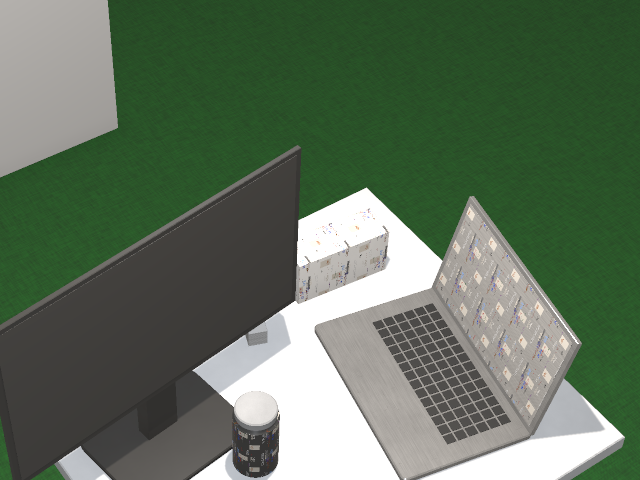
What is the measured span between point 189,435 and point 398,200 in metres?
1.560

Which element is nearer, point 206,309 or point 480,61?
point 206,309

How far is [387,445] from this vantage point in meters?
2.210

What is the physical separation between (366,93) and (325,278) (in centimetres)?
161.5

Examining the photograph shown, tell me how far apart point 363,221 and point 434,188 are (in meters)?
1.299

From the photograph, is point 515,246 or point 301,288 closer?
point 301,288

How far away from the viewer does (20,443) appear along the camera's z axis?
194.5 cm

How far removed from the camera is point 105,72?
12.002ft

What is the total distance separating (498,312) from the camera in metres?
2.275

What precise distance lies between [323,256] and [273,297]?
0.188 meters

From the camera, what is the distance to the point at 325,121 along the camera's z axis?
12.678 feet

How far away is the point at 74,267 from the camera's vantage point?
3.466 meters

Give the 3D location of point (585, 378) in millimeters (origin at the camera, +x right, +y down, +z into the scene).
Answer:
(599, 313, 3291)

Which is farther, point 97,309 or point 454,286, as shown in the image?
point 454,286

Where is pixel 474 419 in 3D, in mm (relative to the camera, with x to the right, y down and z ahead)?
(238, 277, 2249)

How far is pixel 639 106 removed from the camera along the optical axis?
155.77 inches

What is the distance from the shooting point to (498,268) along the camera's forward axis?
2263 millimetres
